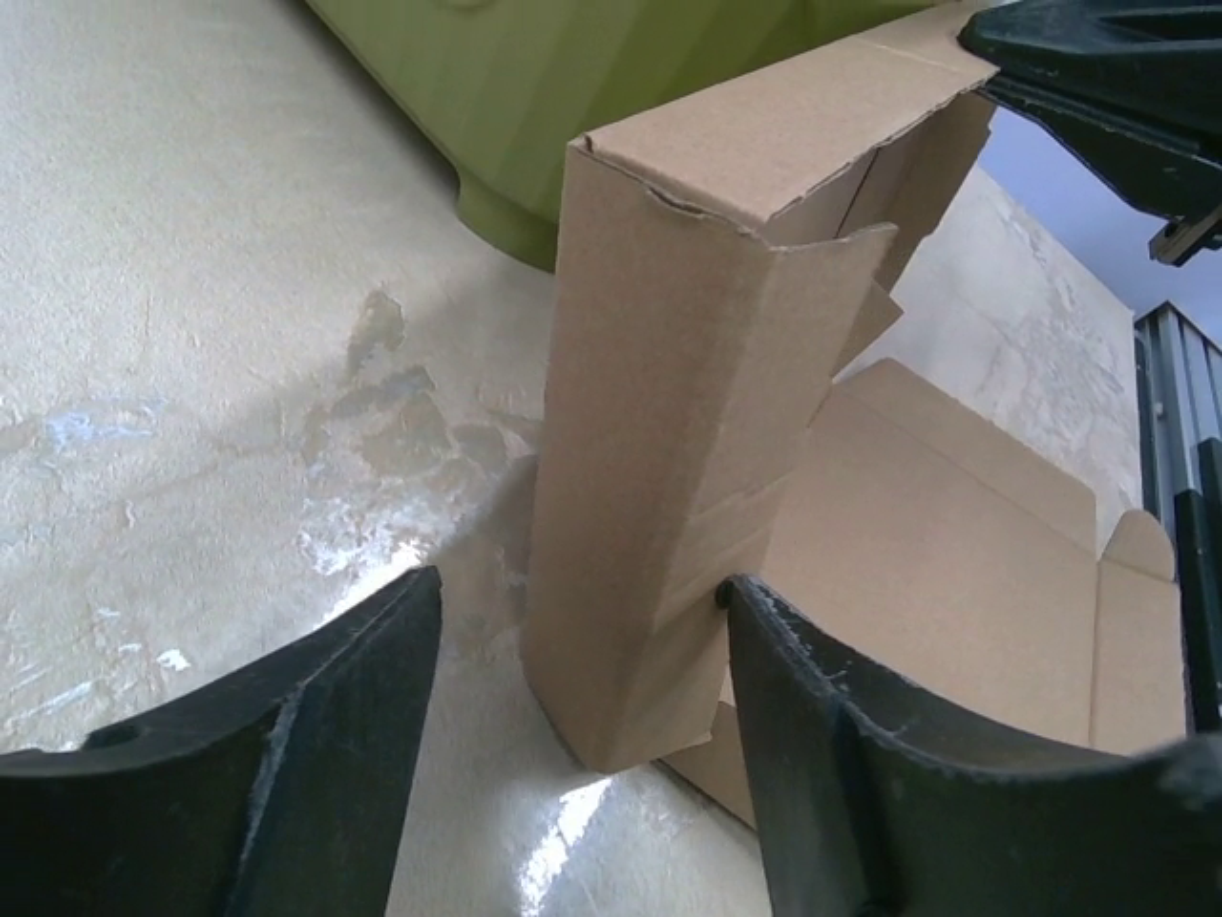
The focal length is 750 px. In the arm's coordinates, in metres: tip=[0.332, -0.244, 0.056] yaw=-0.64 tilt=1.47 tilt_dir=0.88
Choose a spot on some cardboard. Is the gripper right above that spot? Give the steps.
Cardboard: pixel (715, 276)
Where the gripper would land: (582, 587)
Offset right in the image ~ -0.015 m (as if seen from straight overhead; perspective puts the point's pixel right of the landing spot)
Offset up in the image ~ 0.006 m
Image right, in the arm's axes = (cos(yaw), sin(yaw)) = (cos(-0.64), sin(-0.64)) = (0.802, -0.597)
Image up, in the arm's axes = (-sin(yaw), cos(yaw)) = (0.597, 0.802)
Move = offset right * image right + offset up * image up = -0.015 * (0.802, -0.597) + 0.006 * (0.597, 0.802) = (-0.008, 0.014) m
New position = tip + move = (0.332, -0.244) + (-0.008, 0.014) = (0.324, -0.230) m
Distance to move = sqrt((-0.008)**2 + 0.014**2) = 0.016 m
Lined up (within 0.02 m)? 0.016 < 0.02, so yes
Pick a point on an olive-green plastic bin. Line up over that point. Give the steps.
Olive-green plastic bin: pixel (503, 81)
Where the gripper would land: (582, 587)
Offset right in the image ~ -0.034 m
Offset up in the image ~ 0.146 m
Image right, in the arm's axes = (cos(yaw), sin(yaw)) = (cos(-0.64), sin(-0.64)) = (0.802, -0.597)
Image up, in the arm's axes = (-sin(yaw), cos(yaw)) = (0.597, 0.802)
Move = offset right * image right + offset up * image up = -0.034 * (0.802, -0.597) + 0.146 * (0.597, 0.802) = (0.060, 0.137) m
New position = tip + move = (0.332, -0.244) + (0.060, 0.137) = (0.392, -0.107) m
Distance to move = sqrt(0.060**2 + 0.137**2) = 0.150 m
Lined up to begin with (within 0.02 m)? 0.150 >= 0.02, so no
